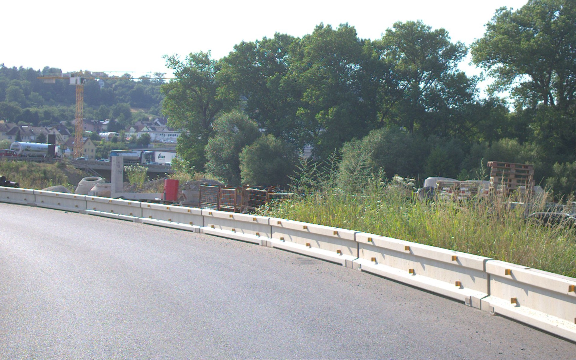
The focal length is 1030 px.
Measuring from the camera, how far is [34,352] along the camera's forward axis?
329 inches

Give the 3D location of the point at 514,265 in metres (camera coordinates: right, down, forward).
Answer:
(2.36, 0.91, 10.64)

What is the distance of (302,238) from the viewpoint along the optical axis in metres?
16.9

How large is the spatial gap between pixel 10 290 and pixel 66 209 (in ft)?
58.6

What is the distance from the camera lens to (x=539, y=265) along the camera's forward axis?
10.2 metres

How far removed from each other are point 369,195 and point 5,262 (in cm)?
628

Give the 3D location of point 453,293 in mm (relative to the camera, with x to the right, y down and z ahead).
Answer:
(1814, 1262, 11151)

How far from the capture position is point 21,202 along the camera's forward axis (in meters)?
33.5

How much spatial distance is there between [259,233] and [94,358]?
36.4 ft

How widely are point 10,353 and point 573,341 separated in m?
4.59

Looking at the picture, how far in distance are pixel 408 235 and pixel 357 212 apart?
3025mm

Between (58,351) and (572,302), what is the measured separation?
4295 mm

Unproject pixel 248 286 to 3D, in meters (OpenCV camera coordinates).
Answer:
(-0.46, 1.34, 12.61)

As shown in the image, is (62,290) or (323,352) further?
(62,290)

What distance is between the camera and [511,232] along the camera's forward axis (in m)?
11.4

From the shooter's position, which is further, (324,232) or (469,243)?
(324,232)

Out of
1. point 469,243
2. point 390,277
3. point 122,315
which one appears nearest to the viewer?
point 122,315

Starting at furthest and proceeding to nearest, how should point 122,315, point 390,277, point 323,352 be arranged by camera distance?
point 390,277
point 122,315
point 323,352

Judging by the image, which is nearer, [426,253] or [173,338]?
[173,338]

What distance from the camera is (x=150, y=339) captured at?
892 cm

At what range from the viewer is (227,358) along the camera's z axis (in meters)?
8.09

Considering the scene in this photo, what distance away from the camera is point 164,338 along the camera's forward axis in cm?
890

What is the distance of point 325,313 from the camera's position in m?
10.4
